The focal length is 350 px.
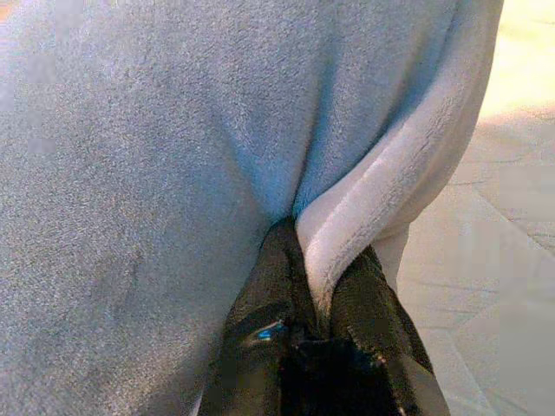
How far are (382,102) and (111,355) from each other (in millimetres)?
78

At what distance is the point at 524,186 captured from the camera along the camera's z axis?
0.288 metres

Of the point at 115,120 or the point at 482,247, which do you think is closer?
the point at 115,120

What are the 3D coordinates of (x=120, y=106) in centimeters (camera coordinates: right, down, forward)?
(-3.3, -2.1, 7.4)

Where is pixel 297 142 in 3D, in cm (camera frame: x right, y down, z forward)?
(0.5, -1.4, 8.0)

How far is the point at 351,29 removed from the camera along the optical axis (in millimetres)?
72

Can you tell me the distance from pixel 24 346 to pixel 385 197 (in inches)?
2.97

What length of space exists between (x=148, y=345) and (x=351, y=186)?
5.5 cm

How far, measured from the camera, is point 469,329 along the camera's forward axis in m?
0.253

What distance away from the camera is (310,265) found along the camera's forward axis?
7.2 cm

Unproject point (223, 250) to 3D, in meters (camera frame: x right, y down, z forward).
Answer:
(-0.013, 0.011, 0.084)

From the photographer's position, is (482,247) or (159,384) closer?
(159,384)

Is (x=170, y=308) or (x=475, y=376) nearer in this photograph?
(x=170, y=308)

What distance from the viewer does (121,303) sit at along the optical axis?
0.072 metres

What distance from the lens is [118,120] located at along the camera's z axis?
0.074 metres

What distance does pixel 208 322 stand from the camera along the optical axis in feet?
0.265

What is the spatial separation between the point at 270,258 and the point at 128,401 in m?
0.040

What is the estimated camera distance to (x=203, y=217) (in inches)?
3.16

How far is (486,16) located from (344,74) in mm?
38

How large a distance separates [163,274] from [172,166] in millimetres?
23

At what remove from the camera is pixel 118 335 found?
0.071 m
